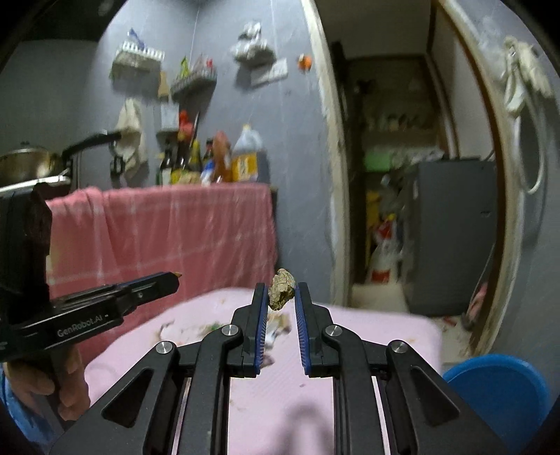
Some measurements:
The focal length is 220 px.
Question: What's the camera depth reading for the wrinkled brown scrap @ [281, 289]? Tell me briefly.
Answer: From where the picture was taken, the wrinkled brown scrap @ [281, 289] is about 12.0 cm away.

Question: What's the camera depth reading for the spot at [320, 156]? Tell me briefly.
Answer: From where the picture was taken, the spot at [320, 156] is about 71.4 cm away.

Question: What's the camera depth reading for the spot at [340, 137]? Tell me briefly.
Answer: From where the picture was taken, the spot at [340, 137] is about 69.0 cm away.

Question: What's the camera depth reading for the spot at [316, 203]? Tell me briefly.
Answer: From where the picture was taken, the spot at [316, 203] is about 75.3 cm away.

Question: What's the camera depth reading for the spot at [371, 267]? Tell me briefly.
Answer: From where the picture was taken, the spot at [371, 267] is about 154.6 cm away.

